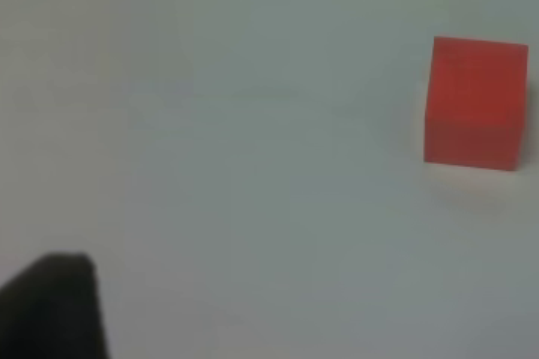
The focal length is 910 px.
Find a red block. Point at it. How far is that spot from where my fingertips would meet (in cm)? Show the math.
Where the fingertips would meet: pixel (407, 284), depth ≈ 12.0 cm
Red block: pixel (478, 77), depth ≈ 37.7 cm
Ahead = object depth − fingertip depth = 37.7 − 12.0 = 25.7 cm
Right of the fingertips ≈ 3.4 cm
Down from the fingertips ≈ -2.1 cm
Straight-line distance = √(ahead² + right² + down²) = √(25.7² + 3.4² + (-2.1)²) = 26.0 cm
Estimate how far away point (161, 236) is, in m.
0.379
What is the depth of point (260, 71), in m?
0.428
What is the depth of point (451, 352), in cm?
34.9
